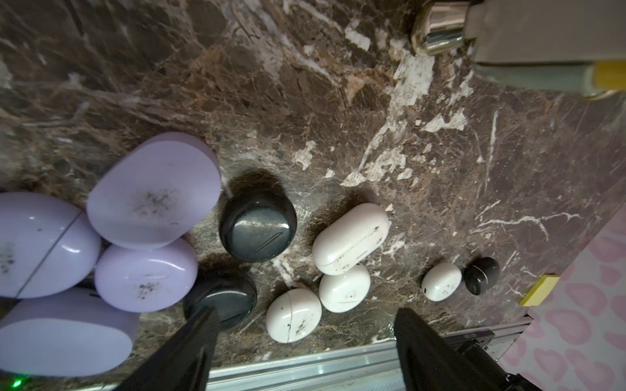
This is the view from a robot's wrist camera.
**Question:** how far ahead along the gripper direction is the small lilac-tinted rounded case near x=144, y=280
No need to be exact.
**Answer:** ~1 in

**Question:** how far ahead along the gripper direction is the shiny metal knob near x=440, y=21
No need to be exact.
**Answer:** ~3 in

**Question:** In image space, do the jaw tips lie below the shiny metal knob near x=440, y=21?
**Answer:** yes

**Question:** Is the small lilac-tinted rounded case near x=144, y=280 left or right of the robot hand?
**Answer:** left

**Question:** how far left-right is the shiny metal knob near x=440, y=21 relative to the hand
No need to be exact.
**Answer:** right by 3 in

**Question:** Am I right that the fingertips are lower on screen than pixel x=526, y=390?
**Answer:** no

